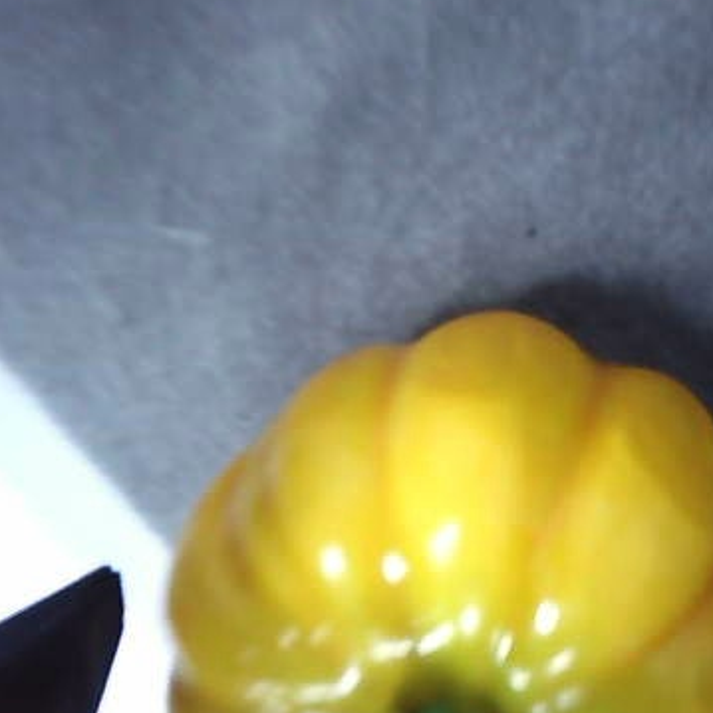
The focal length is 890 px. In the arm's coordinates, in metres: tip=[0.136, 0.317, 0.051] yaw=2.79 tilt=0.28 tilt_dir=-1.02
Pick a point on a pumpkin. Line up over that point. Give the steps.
Pumpkin: at (467, 563)
Where the gripper would land: (460, 593)
Offset right in the image ≈ 0.006 m
Offset up in the image ≈ 0.016 m
Image right, in the arm's axes = (cos(yaw), sin(yaw)) = (cos(2.79), sin(2.79)) = (-0.939, 0.344)
Image up, in the arm's axes = (-sin(yaw), cos(yaw)) = (-0.344, -0.939)
Move = offset right × image right + offset up × image up = 0.006 × (-0.939, 0.344) + 0.016 × (-0.344, -0.939) = (-0.011, -0.013) m
Goal = tip + move = (0.136, 0.317) + (-0.011, -0.013) = (0.125, 0.304) m
Length of the move = √((-0.011)² + (-0.013)²) = 0.017 m
Lined up before the move (within 0.02 m)? 0.017 < 0.02, so yes
